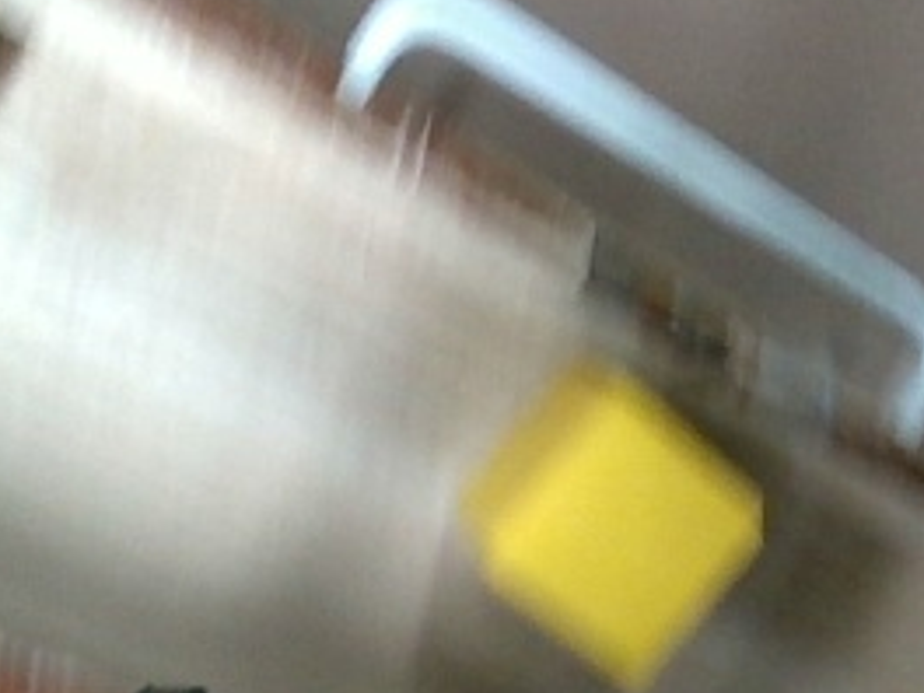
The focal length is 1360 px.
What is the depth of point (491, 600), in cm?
35.7
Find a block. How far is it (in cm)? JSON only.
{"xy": [617, 523], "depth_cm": 32.4}
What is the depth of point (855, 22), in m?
0.49
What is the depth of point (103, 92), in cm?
31.8
